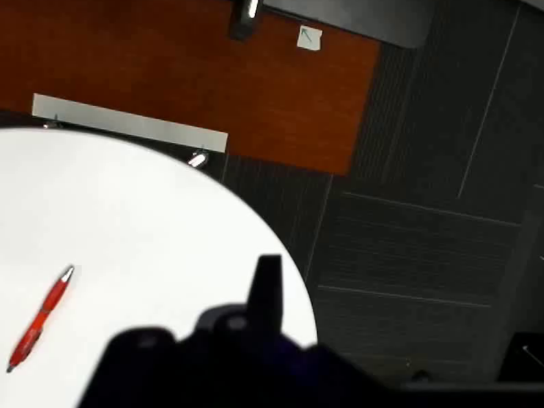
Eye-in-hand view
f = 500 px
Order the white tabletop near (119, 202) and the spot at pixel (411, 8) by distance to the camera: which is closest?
white tabletop near (119, 202)

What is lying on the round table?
A red pen is lying on the round table.

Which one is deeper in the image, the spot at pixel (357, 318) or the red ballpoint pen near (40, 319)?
spot at pixel (357, 318)

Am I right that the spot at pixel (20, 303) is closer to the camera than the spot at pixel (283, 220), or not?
Yes.

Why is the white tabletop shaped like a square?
The white tabletop isn't square; it has a curved, rounded edge.

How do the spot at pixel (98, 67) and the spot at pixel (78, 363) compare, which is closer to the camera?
spot at pixel (78, 363)

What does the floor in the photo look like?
The floor is dark, with thin pale lines running across it.

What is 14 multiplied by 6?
84

